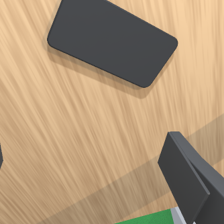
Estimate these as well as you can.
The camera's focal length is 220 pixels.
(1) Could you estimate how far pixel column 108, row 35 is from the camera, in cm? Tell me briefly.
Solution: Pixel column 108, row 35 sits about 25 centimeters away.
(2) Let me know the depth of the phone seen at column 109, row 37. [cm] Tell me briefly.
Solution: 25 centimeters.
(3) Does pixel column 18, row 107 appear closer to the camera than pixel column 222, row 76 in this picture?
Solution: Yes.
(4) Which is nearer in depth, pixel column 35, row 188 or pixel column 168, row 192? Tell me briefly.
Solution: Pixel column 35, row 188 is nearer.
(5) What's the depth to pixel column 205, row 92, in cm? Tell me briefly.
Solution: Approximately 33 centimeters.
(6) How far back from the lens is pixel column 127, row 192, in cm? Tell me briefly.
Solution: I'd say 42 centimeters.
